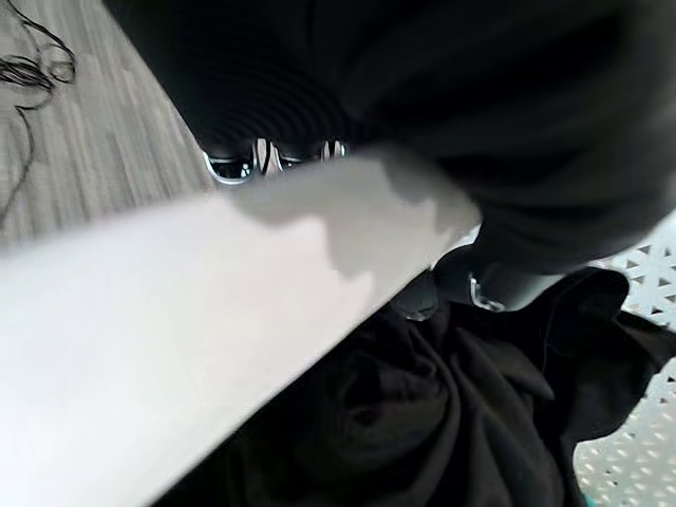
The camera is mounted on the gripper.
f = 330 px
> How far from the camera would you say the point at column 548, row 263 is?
94 mm.
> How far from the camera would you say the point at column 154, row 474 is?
77 mm.
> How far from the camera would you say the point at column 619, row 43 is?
56 mm.
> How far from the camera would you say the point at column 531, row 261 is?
93 mm.
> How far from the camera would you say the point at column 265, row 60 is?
76 mm.
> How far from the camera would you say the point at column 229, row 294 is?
70 mm.
